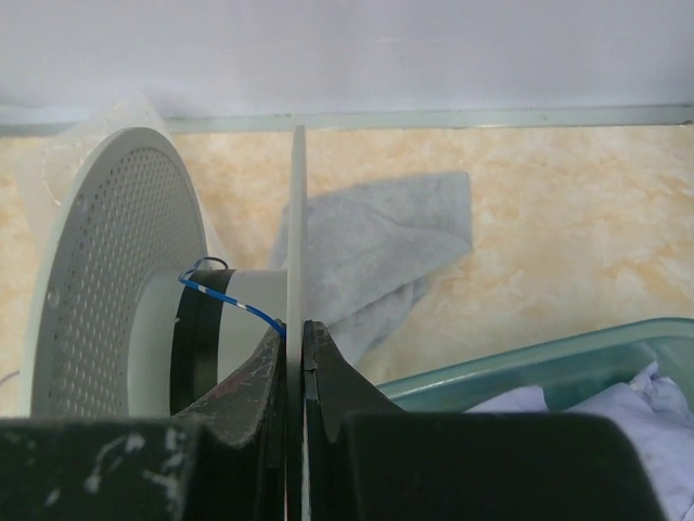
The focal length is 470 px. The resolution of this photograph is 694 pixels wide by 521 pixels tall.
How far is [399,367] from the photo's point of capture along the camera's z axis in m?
0.45

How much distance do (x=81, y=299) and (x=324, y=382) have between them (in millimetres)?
83

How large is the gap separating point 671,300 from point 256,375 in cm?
46.8

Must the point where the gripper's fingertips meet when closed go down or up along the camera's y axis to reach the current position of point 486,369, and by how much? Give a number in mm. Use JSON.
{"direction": "down", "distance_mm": 60}

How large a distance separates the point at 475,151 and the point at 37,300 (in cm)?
46.9

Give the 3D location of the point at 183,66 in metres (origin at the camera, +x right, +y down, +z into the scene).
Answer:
(-0.179, -0.212, 0.500)

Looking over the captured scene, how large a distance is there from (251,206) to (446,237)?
0.21 m

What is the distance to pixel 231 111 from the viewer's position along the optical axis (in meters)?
0.56

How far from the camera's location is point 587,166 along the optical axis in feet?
1.61

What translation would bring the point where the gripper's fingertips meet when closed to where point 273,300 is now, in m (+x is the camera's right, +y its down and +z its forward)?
(-0.013, -0.006, 0.030)

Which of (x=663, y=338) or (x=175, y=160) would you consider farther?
(x=663, y=338)

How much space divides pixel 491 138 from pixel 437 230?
0.13 m

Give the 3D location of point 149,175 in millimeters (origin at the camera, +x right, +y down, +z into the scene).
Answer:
(-76, -33, 176)

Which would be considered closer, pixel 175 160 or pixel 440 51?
pixel 175 160

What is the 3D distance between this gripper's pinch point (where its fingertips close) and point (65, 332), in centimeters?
6.7

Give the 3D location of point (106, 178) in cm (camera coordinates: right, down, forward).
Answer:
(-7.7, -2.6, 14.5)

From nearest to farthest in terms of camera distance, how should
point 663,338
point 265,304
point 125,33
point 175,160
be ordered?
point 265,304, point 175,160, point 663,338, point 125,33

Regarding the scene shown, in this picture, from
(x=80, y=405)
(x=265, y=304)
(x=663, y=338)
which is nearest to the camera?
(x=80, y=405)

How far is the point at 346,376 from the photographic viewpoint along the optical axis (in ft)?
0.32

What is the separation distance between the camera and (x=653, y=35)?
43.8 cm

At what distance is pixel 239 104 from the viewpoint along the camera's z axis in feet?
1.82

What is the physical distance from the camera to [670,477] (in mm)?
324

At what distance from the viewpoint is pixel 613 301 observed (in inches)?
17.63

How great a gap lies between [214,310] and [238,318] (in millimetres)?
11

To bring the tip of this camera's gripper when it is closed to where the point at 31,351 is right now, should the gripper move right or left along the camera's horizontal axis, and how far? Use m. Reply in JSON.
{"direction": "left", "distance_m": 0.062}

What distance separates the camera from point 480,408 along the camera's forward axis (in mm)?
381

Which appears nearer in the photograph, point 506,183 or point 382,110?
point 506,183
